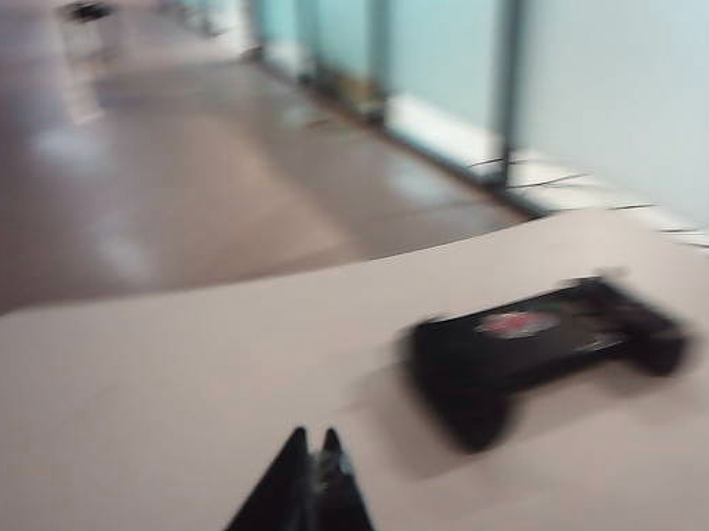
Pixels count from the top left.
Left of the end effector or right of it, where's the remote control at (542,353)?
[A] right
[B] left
A
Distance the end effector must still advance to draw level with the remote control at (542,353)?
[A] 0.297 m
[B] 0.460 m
A
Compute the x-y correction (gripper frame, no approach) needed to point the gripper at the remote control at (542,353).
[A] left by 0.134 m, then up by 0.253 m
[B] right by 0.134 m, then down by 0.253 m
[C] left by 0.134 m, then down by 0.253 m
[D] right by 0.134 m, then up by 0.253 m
B
